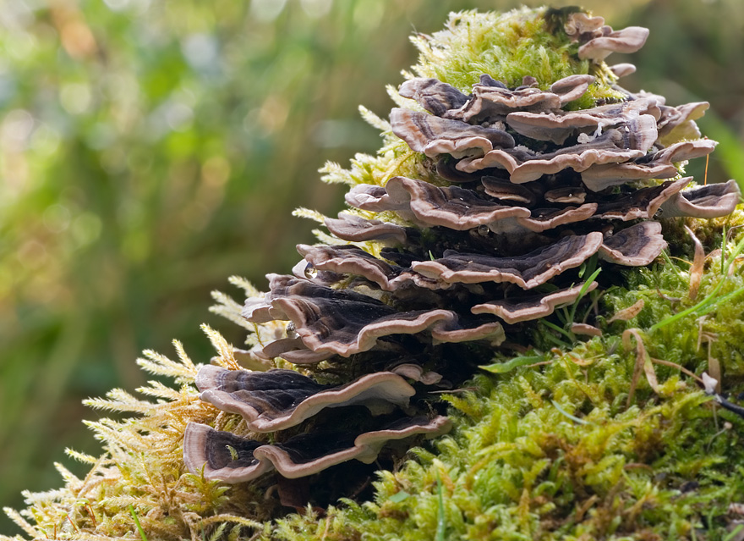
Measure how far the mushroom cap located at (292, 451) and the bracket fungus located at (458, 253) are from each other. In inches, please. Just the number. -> 2.3
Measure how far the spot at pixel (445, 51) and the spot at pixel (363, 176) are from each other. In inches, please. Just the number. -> 1.7
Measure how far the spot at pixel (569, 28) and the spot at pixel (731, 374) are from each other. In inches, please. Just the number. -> 4.2
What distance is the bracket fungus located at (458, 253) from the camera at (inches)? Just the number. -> 7.7
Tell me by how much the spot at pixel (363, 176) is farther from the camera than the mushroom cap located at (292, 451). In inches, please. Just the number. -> 2.3
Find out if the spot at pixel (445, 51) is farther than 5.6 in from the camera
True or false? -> true
